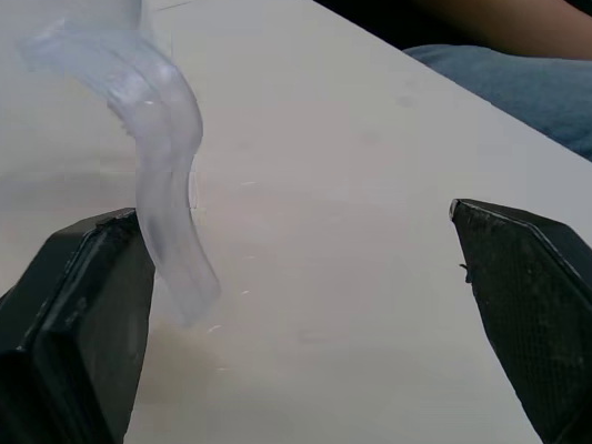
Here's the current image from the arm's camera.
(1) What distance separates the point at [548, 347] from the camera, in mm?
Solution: About 69 millimetres
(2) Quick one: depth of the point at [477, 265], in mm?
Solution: About 92 millimetres
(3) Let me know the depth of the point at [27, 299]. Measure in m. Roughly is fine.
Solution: About 0.06 metres
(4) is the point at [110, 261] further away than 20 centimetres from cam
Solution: No
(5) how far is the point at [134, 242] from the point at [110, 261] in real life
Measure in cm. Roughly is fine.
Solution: About 1 centimetre
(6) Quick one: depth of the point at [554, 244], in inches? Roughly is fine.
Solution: About 3 inches
